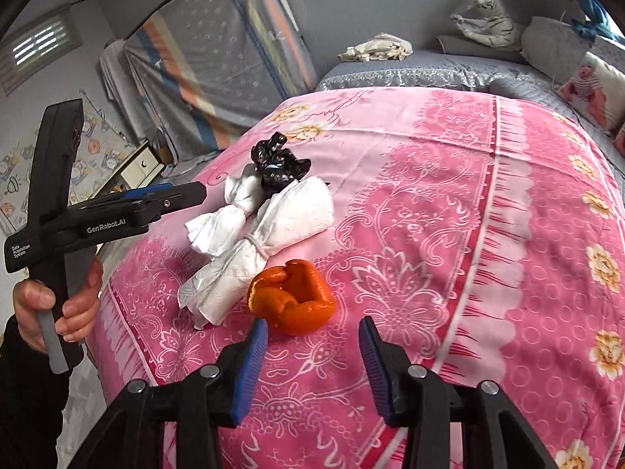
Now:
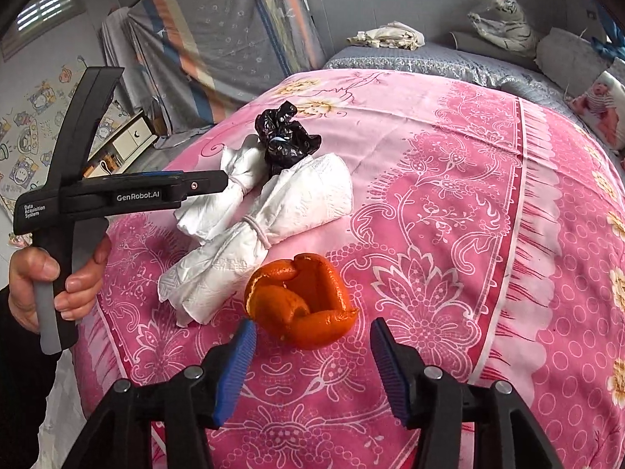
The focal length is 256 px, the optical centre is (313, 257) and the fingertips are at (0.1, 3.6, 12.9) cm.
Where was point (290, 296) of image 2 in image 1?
[282, 294]
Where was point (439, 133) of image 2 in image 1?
[415, 144]
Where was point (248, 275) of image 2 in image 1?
[250, 281]
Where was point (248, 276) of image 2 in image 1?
[250, 281]
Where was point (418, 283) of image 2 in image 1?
[392, 278]
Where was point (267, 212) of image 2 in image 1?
[262, 230]
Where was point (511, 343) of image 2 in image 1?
[478, 323]
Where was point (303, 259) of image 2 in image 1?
[291, 264]
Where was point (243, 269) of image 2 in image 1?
[246, 276]
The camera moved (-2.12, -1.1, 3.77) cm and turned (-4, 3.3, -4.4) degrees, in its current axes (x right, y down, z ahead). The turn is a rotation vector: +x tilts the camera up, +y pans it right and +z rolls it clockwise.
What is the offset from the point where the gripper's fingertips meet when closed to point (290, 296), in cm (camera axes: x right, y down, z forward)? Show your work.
Same point in image 1: (282, 294)
Lens distortion: small
Corrected for the turn = (282, 294) rotated by (4, -3.3, 4.4) degrees = (265, 273)
Disparity in x = 265 − 290 = -25 px
Pixels from centre = 265 − 313 = -48 px
Depth = (focal length × move right − pixels from centre × move ahead) ÷ disparity = (256 × (-2.12) − (-48) × 3.77) ÷ (-25) = (-542.72 − (-180.96)) ÷ (-25) = -361.76 ÷ (-25) = 14.5 cm
Right of the camera = (x − centre x) × depth ÷ focal length = (290 − 313) × 14.5 ÷ 256 = -1.3 cm
Down from the camera = (y − centre y) × depth ÷ focal length = (296 − 257) × 14.5 ÷ 256 = 2.2 cm
Offset = (right, down, depth) − fingertips = (-1.3, 2.2, 14.5) − (0.1, 3.6, 12.9) = (-1.4, -1.4, 1.6) cm
Between the fingers? no
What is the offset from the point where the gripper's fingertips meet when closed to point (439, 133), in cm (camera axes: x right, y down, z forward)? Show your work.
Same point in image 1: (415, 144)
Lens distortion: too large to triangulate
Depth ≈ 25.3 cm
Right of the camera ≈ 15.1 cm
Down from the camera ≈ -14.9 cm
Offset = (right, down, depth) − fingertips = (15.1, -14.9, 25.3) − (0.1, 3.6, 12.9) = (15.0, -18.5, 12.4) cm
Between the fingers? no
